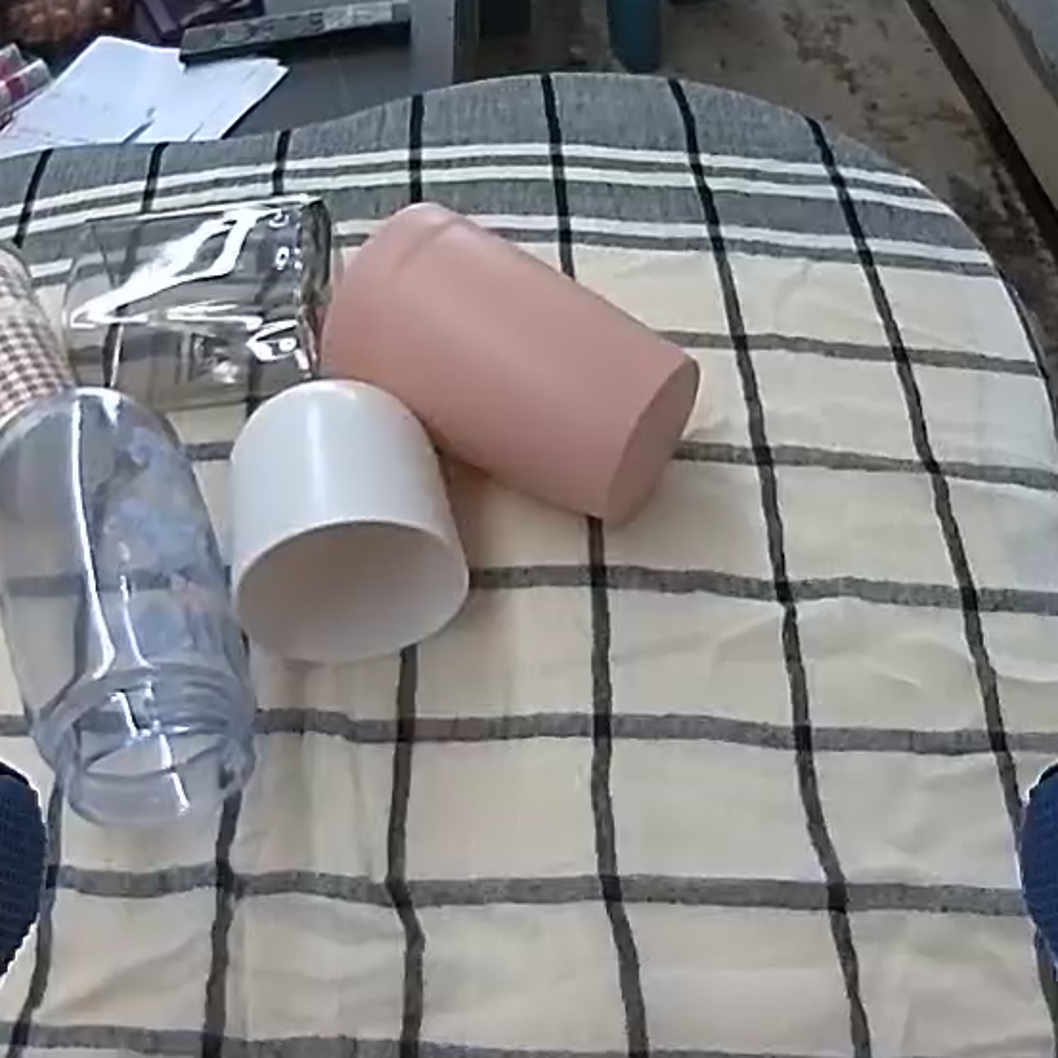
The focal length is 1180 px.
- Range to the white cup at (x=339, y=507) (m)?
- Close to 0.316 m.
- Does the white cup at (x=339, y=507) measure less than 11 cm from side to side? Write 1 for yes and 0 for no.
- 1
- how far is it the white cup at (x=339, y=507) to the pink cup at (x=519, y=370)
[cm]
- About 7.2 cm, straight-line.
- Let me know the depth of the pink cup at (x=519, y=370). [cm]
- Depth: 35.2 cm.
